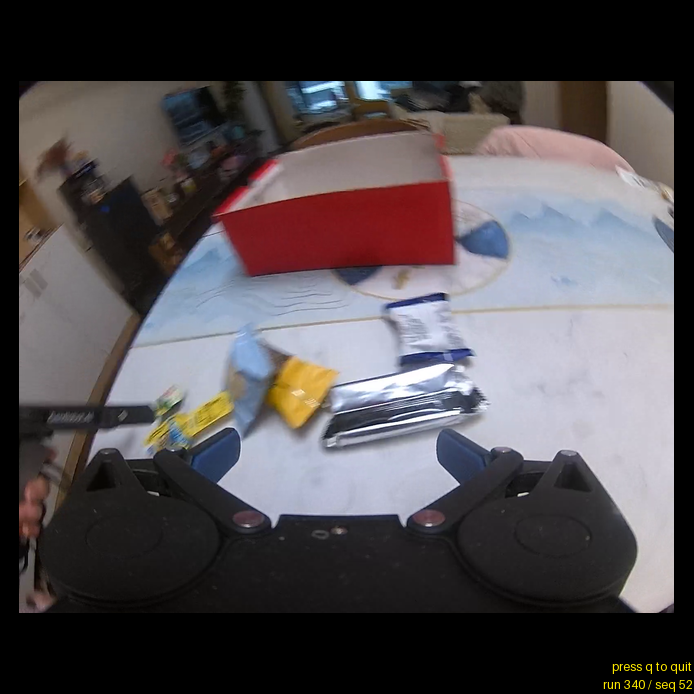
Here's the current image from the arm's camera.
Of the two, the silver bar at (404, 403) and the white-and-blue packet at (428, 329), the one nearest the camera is the silver bar.
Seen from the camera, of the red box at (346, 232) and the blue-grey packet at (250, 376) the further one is the red box.
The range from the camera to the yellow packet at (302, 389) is 24.9 centimeters.
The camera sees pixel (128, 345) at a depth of 178.2 centimeters.
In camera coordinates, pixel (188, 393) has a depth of 30.8 centimeters.
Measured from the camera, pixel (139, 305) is 194.0 centimeters away.
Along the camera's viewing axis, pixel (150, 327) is 41.6 centimeters out.
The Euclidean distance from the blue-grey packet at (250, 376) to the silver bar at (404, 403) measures 11.6 centimeters.
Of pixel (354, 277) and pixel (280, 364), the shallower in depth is pixel (280, 364).
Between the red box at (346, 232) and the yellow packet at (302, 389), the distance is 18.0 centimeters.
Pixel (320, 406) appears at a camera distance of 25.6 centimeters.
